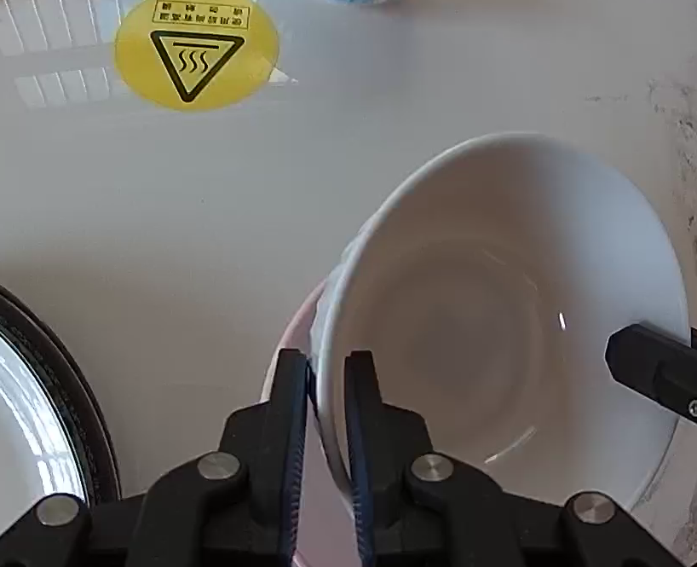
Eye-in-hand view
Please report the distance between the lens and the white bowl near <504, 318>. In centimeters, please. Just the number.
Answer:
15.9
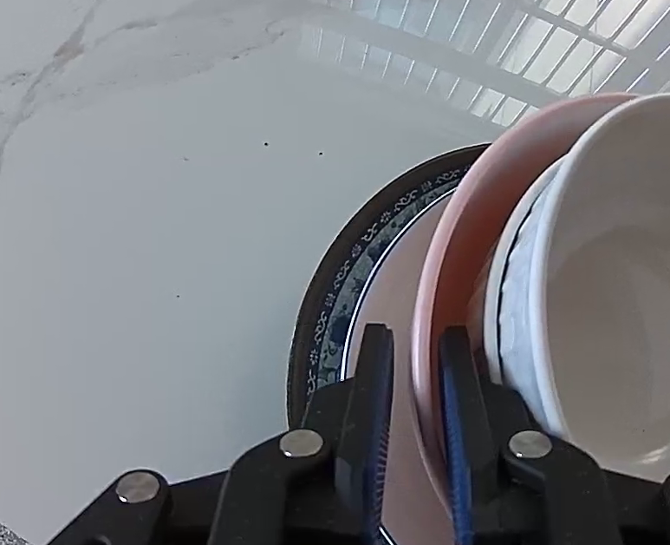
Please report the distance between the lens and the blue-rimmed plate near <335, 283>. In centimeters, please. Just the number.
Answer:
18.1
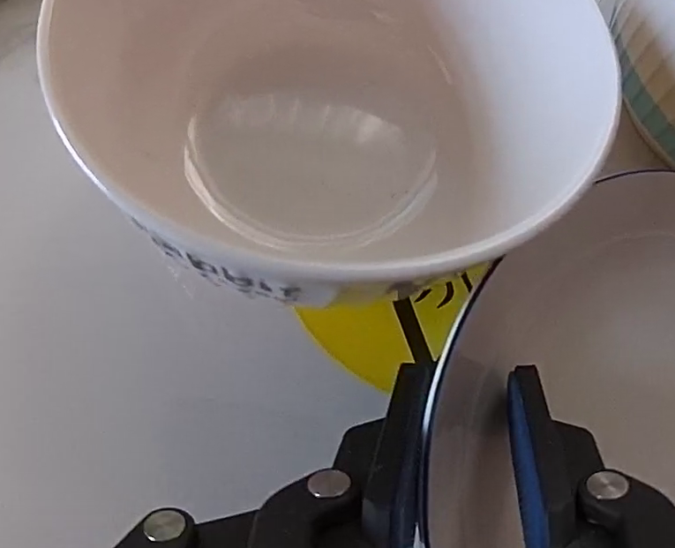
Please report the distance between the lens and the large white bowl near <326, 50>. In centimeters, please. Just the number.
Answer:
13.7
